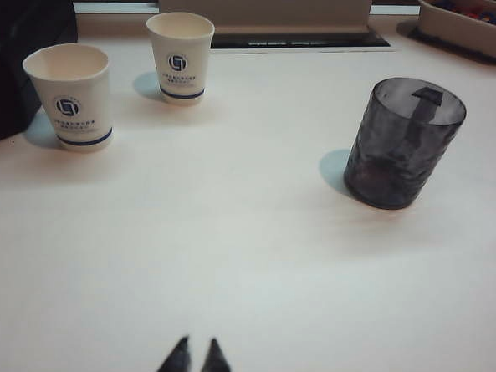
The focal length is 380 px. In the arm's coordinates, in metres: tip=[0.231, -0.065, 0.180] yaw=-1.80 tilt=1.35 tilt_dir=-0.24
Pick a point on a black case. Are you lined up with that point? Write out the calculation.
Black case: pixel (0, 104)
Where the gripper would land if lowered vertically: below the picture
Error right in the picture: about -0.220 m
Error up in the picture: about 0.294 m
Picture right, in the arm's axes = (cos(yaw), sin(yaw)) = (cos(-1.80), sin(-1.80)) = (-0.227, -0.974)
Picture up, in the arm's axes = (-sin(yaw), cos(yaw)) = (0.974, -0.227)
Move = error right * picture right + error up * picture up = -0.220 * (-0.227, -0.974) + 0.294 * (0.974, -0.227) = (0.336, 0.148) m
Target = tip + move = (0.231, -0.065) + (0.336, 0.148) = (0.567, 0.083) m
Length of the move = sqrt(0.336^2 + 0.148^2) = 0.367 m
Lined up (within 0.02 m)? 0.367 >= 0.02, so no
